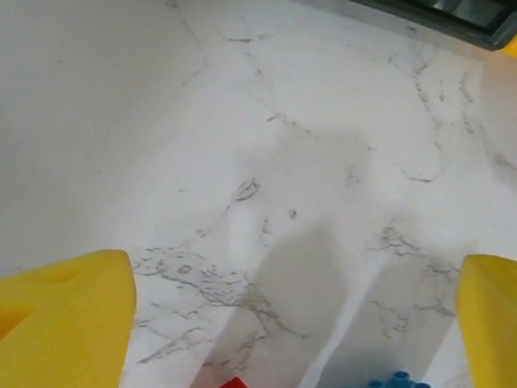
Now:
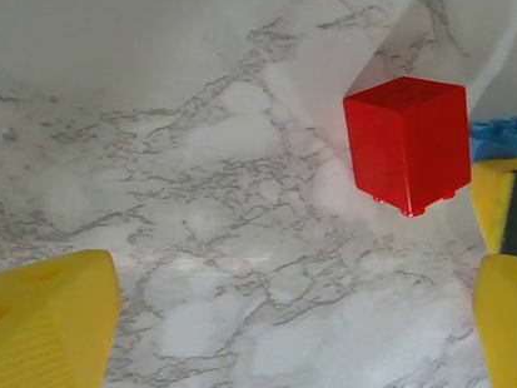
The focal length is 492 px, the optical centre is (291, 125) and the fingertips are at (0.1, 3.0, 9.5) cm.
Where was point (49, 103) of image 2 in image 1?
out of view
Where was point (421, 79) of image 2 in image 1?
[245, 385]
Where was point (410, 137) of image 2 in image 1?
out of view
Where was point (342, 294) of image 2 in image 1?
out of view
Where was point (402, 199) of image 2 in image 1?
out of view
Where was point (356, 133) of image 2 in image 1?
out of view
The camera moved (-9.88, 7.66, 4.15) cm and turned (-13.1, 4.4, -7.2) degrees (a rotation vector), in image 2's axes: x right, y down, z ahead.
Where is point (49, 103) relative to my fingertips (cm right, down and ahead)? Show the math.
Same point in image 1: out of view, so can't triangulate
Depth by eye ~ 13.4 cm
Right of the camera = (x - centre x) * depth / focal length = (49 - 291) * 13.4 / 492 = -6.6 cm
Down from the camera = (y - centre y) * depth / focal length = (103 - 125) * 13.4 / 492 = -0.6 cm
Offset = (right, down, depth) - fingertips = (-6.6, -0.6, 13.4) - (0.1, 3.0, 9.5) = (-6.7, -3.6, 3.9) cm
Is that point where the fingertips would close? no
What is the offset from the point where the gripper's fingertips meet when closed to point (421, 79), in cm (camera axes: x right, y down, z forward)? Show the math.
Same point in image 1: (245, 385)
Lens distortion: small
With the camera's turn undone = (245, 385) rotated by (13.1, -4.4, 7.2) degrees = (189, 248)
Shift in x = 189 - 421 = -232 px
Pixels from centre = 189 - 291 = -102 px
Depth = (focal length * move right - pixels from centre * move ahead) / shift = (492 * (-9.88) - (-102) * 4.15) / (-232) = (-4860.96 - (-423.3)) / (-232) = -4437.66 / (-232) = 19.1 cm
Right of the camera = (x - centre x) * depth / focal length = (421 - 291) * 19.1 / 492 = 5.0 cm
Down from the camera = (y - centre y) * depth / focal length = (79 - 125) * 19.1 / 492 = -1.8 cm
Offset = (right, down, depth) - fingertips = (5.0, -1.8, 19.1) - (0.1, 3.0, 9.5) = (4.9, -4.8, 9.6) cm
Is that point where the fingertips would close? no
